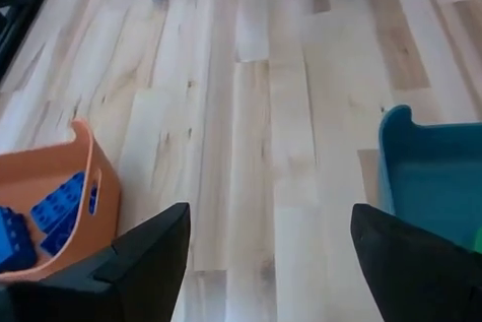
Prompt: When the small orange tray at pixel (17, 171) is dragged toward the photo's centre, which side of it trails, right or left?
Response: left

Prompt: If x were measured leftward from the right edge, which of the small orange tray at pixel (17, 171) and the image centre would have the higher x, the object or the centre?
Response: the object

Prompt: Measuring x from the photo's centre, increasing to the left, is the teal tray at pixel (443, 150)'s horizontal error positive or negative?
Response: negative

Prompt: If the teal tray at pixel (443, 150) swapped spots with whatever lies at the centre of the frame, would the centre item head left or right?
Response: right

